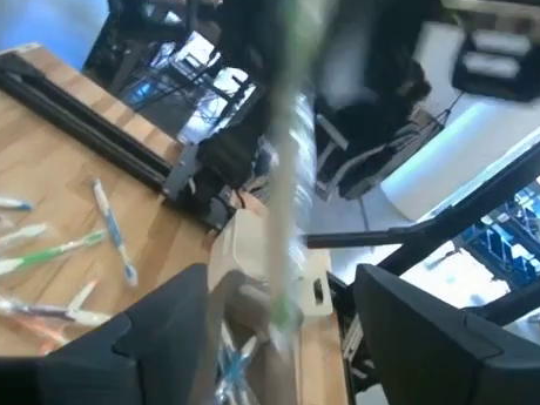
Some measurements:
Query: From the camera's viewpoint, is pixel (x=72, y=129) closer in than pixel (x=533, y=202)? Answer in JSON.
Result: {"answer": true}
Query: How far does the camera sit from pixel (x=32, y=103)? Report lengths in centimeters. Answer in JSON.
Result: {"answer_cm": 57.3}
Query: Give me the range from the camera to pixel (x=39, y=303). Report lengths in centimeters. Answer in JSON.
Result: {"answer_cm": 38.7}
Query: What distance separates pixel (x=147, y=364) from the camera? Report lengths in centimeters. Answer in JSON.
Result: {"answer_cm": 5.8}
